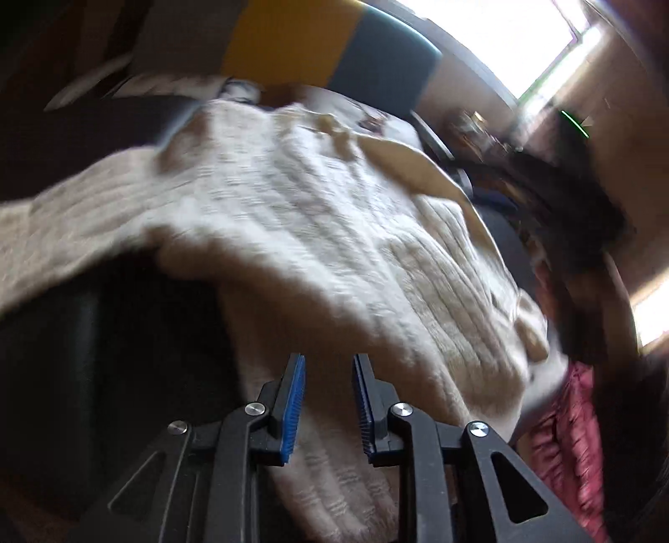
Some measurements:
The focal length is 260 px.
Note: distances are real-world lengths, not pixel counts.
| range the point at (172, 340) to the point at (425, 102) | 1455 millimeters. |
| the point at (284, 79) vs the point at (425, 102) nearer | The point at (284, 79). |
| the point at (180, 333) camera depth | 174 millimeters. |
| farther from camera (the point at (244, 414) vs the point at (141, 300)) | The point at (141, 300). |
